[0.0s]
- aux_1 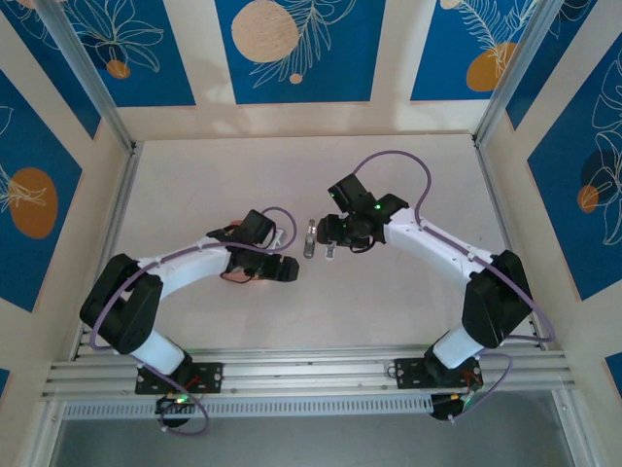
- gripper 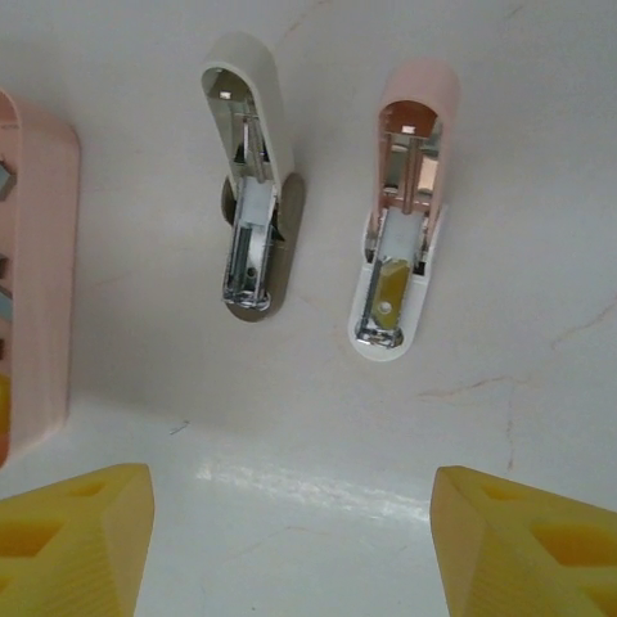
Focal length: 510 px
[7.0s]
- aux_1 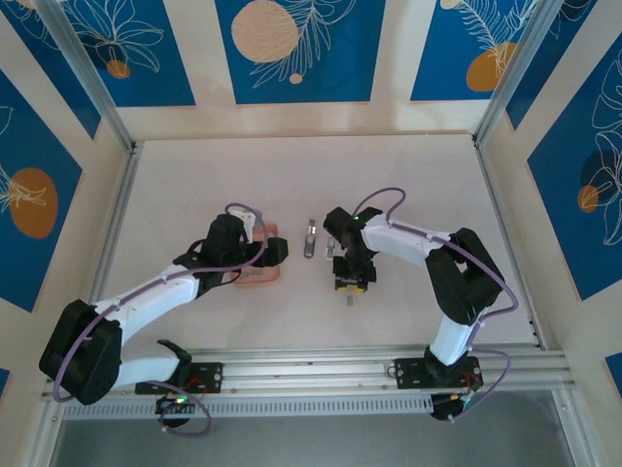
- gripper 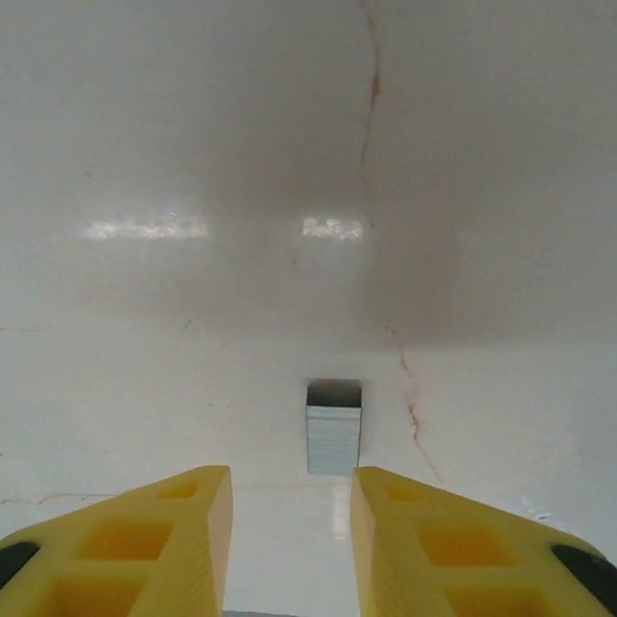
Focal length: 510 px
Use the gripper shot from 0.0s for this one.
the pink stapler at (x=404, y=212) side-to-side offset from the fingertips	40 millimetres right.
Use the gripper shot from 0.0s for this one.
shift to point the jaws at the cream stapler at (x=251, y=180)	16 millimetres left, 29 millimetres up.
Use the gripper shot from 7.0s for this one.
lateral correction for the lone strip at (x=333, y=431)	Right.
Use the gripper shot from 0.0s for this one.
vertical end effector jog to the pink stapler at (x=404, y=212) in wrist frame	21 millimetres up.
